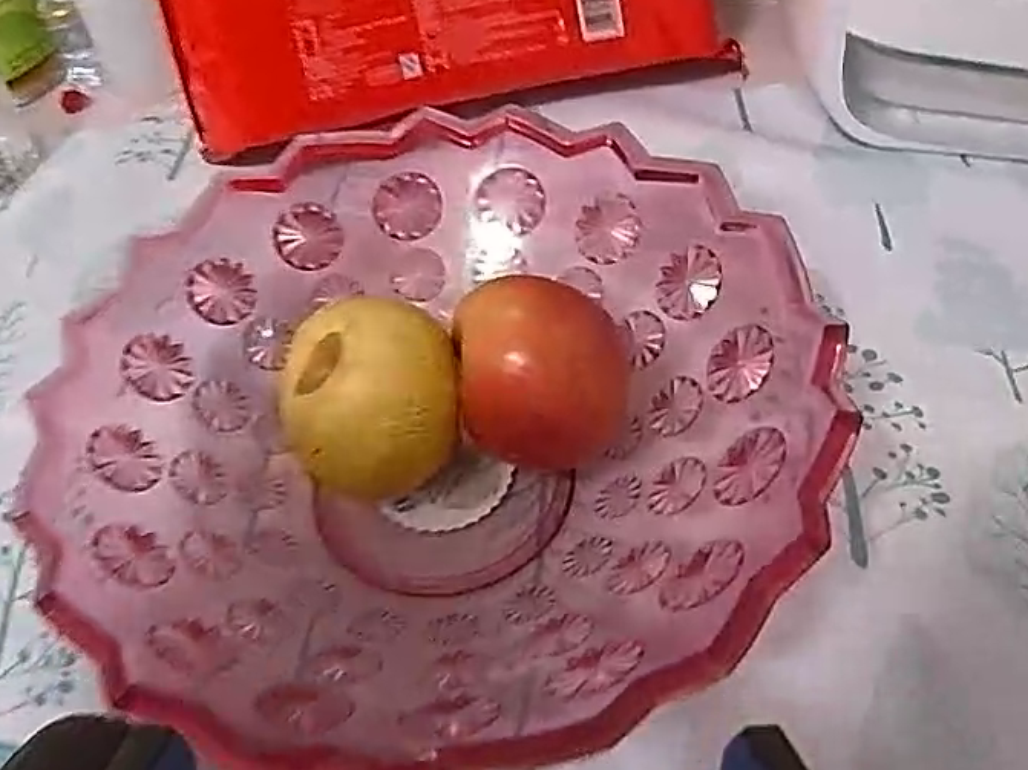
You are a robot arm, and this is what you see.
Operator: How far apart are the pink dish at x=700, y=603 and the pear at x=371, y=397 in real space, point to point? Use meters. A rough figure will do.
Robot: About 0.12 m.
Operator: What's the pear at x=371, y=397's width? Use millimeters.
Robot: About 61 mm.
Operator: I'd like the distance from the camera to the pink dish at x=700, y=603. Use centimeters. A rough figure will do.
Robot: About 25 cm.
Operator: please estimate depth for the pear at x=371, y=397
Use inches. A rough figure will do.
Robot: About 12 in.
